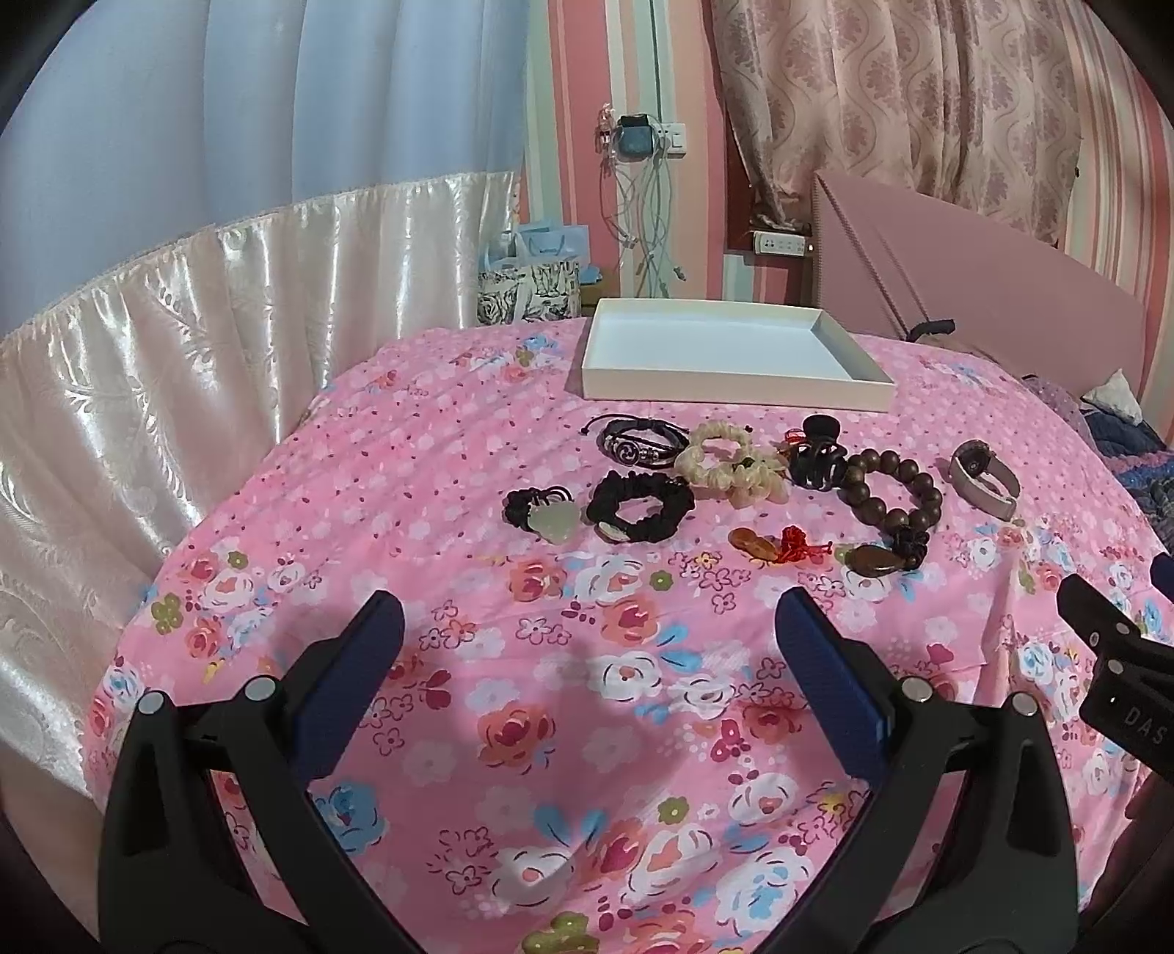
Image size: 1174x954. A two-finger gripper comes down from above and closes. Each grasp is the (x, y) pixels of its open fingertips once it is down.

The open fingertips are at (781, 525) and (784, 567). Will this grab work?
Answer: Yes

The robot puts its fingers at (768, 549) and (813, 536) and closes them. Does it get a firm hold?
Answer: Yes

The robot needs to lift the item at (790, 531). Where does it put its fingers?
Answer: [[783, 514], [803, 582]]

